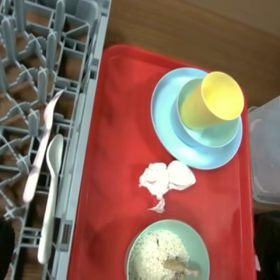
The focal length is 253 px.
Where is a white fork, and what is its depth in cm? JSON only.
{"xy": [40, 147], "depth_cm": 33.6}
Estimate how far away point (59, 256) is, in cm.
23.9
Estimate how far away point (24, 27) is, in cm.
37.2
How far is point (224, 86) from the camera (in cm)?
37.8
